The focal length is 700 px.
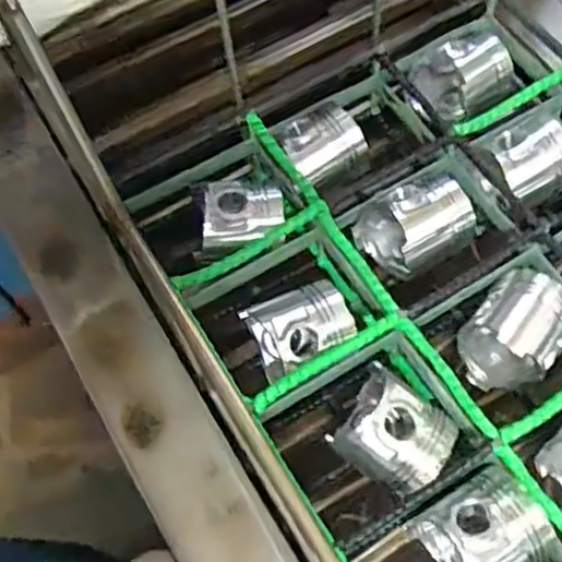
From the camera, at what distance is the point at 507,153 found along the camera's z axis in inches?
26.40

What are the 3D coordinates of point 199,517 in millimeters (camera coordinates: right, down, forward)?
(-66, 195, 570)

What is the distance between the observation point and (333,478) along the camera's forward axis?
62.3 cm

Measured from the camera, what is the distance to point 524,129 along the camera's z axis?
693mm

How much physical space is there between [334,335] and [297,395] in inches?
2.46

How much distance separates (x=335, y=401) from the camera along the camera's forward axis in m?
0.642

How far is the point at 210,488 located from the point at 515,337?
29.2cm

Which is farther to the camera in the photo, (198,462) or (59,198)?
(59,198)

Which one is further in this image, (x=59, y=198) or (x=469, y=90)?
(x=59, y=198)

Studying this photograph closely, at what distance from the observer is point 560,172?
686 mm

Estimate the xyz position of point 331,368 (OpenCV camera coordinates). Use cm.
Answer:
(4.4, 7.7, 60.2)

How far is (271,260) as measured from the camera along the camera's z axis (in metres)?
0.664

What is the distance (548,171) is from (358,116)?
22.7cm

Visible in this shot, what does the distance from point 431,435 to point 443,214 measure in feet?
0.719

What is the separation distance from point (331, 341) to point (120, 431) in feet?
0.664

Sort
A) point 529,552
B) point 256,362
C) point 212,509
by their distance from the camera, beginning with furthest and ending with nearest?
1. point 256,362
2. point 212,509
3. point 529,552

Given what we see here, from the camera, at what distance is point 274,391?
56.3 cm

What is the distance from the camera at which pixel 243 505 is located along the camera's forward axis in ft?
1.877

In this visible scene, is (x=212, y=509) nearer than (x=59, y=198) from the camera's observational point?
Yes

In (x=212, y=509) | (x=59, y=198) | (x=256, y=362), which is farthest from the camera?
(x=59, y=198)

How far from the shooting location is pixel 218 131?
27.83 inches

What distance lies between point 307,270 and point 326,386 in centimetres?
13.8

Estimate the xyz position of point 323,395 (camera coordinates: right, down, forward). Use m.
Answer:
(0.040, 0.107, 0.639)
